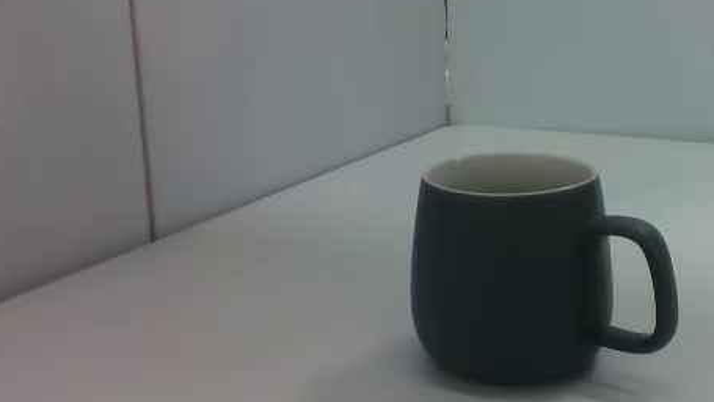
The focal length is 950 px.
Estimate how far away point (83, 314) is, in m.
0.495
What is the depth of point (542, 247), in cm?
38.2
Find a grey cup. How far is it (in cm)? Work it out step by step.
Pixel: (512, 266)
Edge pixels: (411, 270), (673, 270)
Apparent size = 673 − 411 = 262 px
Actual size ≈ 11.0 cm
Depth = focal length × actual size / apparent size = 950 × 11.0 / 262 = 39.9 cm
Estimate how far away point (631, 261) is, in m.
0.544
